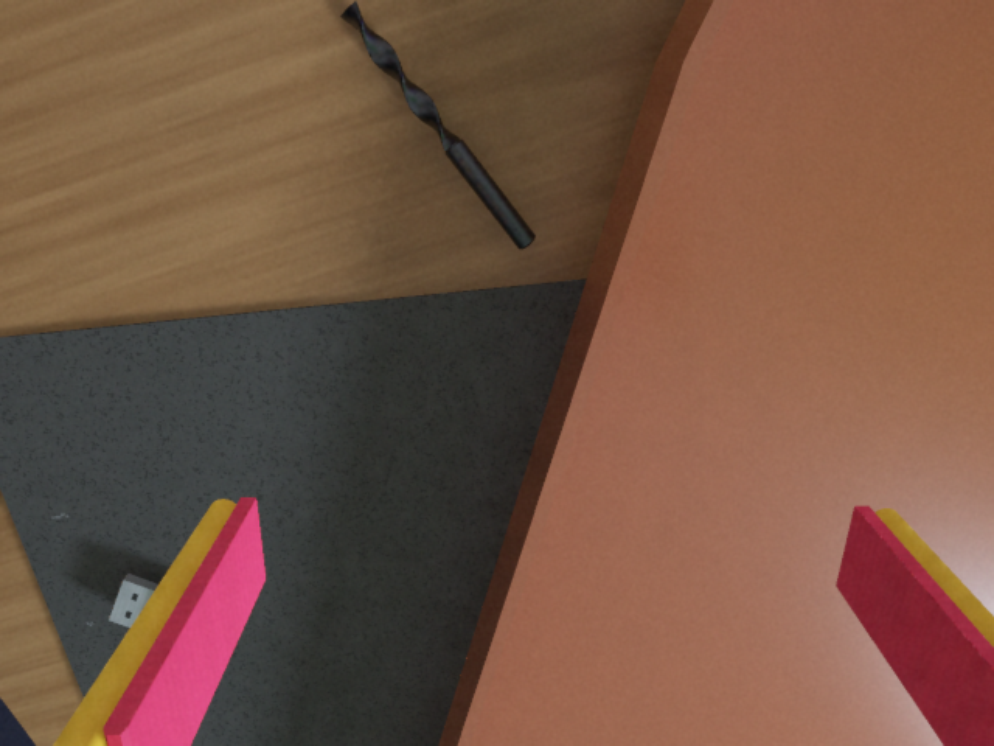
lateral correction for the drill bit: left
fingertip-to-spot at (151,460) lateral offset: left: 9.2 cm
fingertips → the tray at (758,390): 8.8 cm
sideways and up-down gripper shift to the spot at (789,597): right: 7.0 cm, down: 6.6 cm
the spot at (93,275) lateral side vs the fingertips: left
